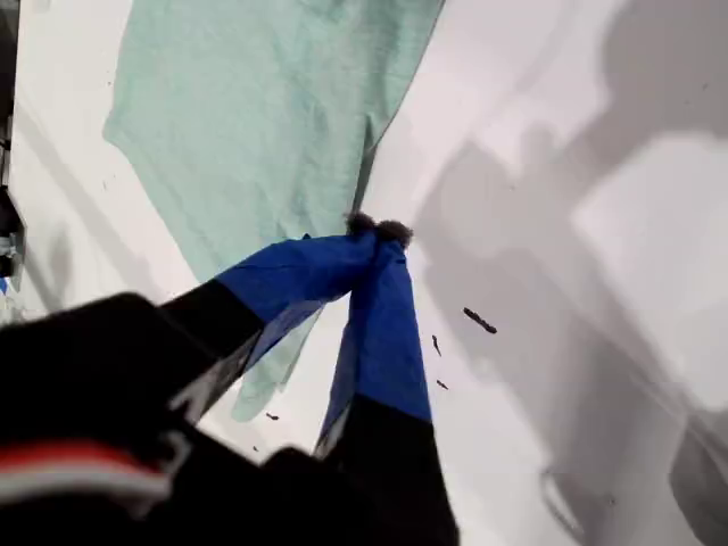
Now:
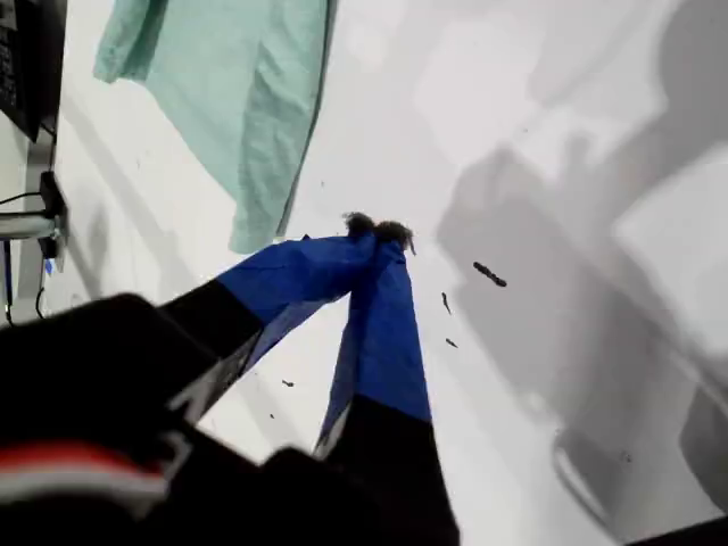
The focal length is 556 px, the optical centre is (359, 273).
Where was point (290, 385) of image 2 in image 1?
[275, 418]
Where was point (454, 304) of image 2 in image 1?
[444, 346]
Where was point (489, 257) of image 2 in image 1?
[480, 302]
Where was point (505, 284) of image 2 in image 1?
[495, 331]
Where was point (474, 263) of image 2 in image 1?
[464, 308]
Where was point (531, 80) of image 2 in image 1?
[520, 135]
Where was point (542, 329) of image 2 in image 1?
[533, 373]
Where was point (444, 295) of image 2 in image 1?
[434, 337]
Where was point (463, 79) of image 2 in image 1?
[451, 129]
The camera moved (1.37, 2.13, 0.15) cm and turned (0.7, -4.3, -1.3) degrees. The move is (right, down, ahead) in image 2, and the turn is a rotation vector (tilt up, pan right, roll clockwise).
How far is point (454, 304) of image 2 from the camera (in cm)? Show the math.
Same point in image 1: (444, 346)
Lens distortion: small
Corrected for the turn = (444, 346) rotated by (-0.7, 4.3, 1.3) degrees = (486, 356)
Disparity in y = 356 - 304 = 52 px
Pixels from centre = 356 - 273 = 83 px
Depth = (focal length * move down - pixels from centre * move ahead) / disparity = (556 * 2.13 - 83 * 0.15) / 52 = (1184.28 - 12.45) / 52 = 1171.83 / 52 = 22.5 cm
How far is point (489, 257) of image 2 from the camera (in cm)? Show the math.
Same point in image 1: (480, 302)
Lens distortion: small
Corrected for the turn = (480, 302) rotated by (-0.7, 4.3, 1.3) degrees = (524, 313)
Disparity in y = 313 - 257 = 56 px
Pixels from centre = 313 - 273 = 40 px
Depth = (focal length * move down - pixels from centre * move ahead) / disparity = (556 * 2.13 - 40 * 0.15) / 56 = (1184.28 - 6) / 56 = 1178.28 / 56 = 21.0 cm
